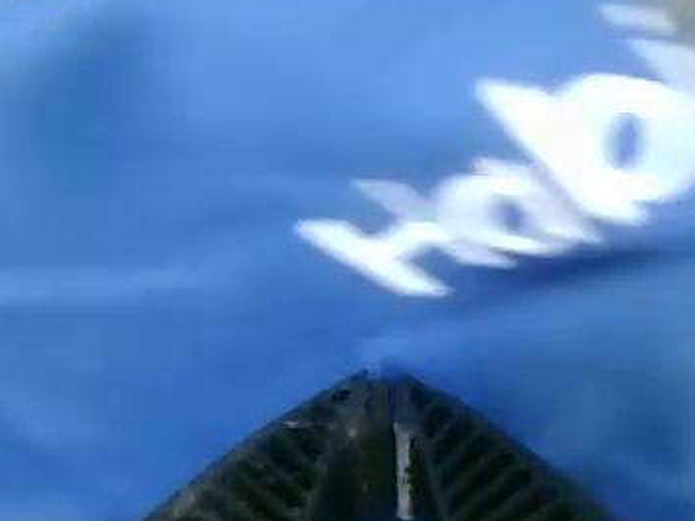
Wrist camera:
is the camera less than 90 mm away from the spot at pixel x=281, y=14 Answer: no
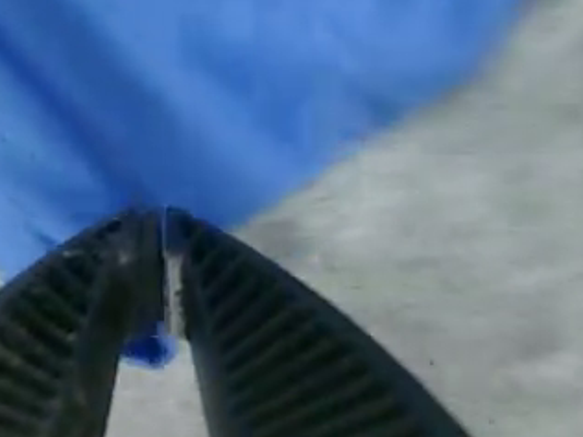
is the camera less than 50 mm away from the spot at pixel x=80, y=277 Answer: no
